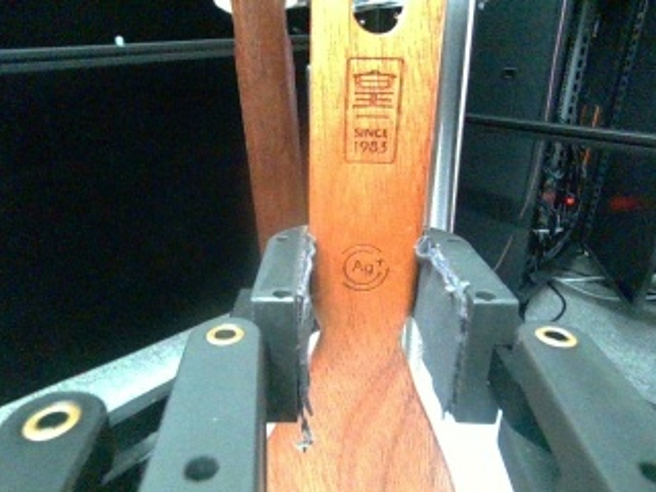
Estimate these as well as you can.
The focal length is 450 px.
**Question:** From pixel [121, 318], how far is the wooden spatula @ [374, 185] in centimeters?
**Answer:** approx. 133.3 cm

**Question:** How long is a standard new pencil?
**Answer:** A standard new pencil is about 19 cm long.

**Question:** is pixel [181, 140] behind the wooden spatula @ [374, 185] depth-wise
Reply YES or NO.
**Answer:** YES

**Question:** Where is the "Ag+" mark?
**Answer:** On the handle, below the "SINCE 1983" logo

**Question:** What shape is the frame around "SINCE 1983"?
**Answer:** An upright rectangle

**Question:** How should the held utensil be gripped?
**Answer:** Hold it firmly by the flat sides of its handle so it doesn't twist or slip.

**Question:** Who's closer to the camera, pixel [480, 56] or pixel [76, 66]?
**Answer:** pixel [76, 66]

